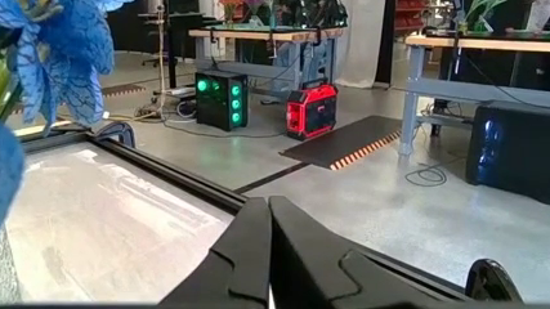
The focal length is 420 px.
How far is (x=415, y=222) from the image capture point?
7.967 feet

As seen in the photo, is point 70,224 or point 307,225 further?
point 70,224

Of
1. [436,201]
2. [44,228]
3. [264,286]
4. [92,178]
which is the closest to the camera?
[264,286]

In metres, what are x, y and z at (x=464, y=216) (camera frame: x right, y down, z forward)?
(1.058, 0.353, 2.512)

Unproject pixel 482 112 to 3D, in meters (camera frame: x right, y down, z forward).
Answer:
(1.304, -0.268, 2.832)

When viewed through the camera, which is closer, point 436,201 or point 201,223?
point 201,223

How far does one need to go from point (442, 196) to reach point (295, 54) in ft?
5.912

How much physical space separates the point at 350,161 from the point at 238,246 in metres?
3.253

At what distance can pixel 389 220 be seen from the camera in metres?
2.435

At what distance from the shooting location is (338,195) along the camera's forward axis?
2742 mm

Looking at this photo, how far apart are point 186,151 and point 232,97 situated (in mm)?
846

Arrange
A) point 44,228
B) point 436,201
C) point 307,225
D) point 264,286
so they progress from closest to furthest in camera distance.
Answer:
point 264,286 < point 307,225 < point 44,228 < point 436,201

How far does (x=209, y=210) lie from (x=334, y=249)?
0.435 metres

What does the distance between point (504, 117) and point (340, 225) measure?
125.4 cm

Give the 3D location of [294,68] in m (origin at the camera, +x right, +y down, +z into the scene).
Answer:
(0.163, -0.781, 3.850)

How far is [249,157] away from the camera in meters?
3.291

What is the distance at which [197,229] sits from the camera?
455 millimetres

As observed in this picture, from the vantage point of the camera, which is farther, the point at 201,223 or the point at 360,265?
the point at 201,223

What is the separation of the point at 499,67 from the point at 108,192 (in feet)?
9.605

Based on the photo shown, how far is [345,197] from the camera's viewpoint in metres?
2.704

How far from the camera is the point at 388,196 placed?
273.9 cm

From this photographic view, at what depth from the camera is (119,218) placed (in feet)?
1.545

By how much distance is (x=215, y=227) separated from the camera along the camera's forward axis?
1.522 ft
